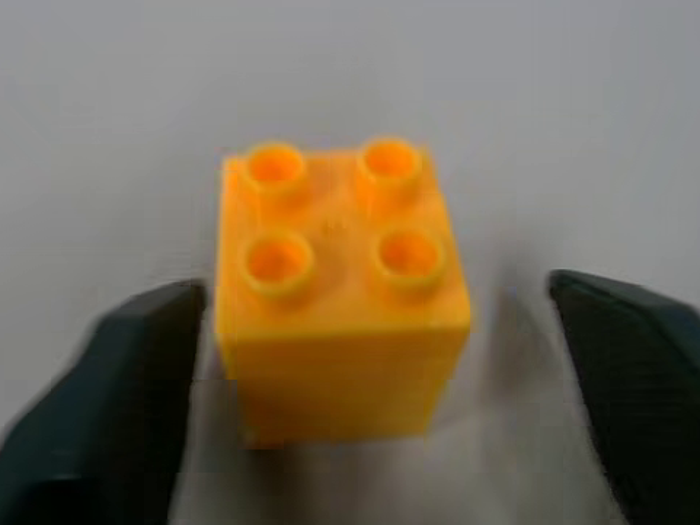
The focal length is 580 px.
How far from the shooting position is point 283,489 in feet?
0.32

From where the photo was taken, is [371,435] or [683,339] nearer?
[683,339]

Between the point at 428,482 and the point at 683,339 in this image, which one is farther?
the point at 428,482

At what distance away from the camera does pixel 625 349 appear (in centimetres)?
7.8

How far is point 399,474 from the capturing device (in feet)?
0.33

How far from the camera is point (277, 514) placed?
9.4 centimetres

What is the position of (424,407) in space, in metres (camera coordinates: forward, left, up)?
(0.093, -0.012, -0.024)

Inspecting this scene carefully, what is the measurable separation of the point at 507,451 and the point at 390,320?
4.4cm

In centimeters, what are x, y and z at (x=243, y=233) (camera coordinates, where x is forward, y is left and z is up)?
(8.2, 1.5, 0.4)

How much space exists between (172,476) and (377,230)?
1.77 inches

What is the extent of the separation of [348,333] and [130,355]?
0.090 feet

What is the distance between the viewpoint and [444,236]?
0.270ft

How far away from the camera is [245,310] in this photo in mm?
75

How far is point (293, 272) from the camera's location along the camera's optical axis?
7.9cm

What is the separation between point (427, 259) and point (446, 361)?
0.052ft

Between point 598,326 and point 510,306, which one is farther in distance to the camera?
point 510,306

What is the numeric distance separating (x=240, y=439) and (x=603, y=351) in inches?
2.40

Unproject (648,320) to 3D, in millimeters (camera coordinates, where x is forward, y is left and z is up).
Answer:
(73, -38, -7)

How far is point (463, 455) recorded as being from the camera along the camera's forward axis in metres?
0.10

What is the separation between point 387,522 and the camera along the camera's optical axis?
0.09m

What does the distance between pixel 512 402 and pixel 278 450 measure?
4.4cm
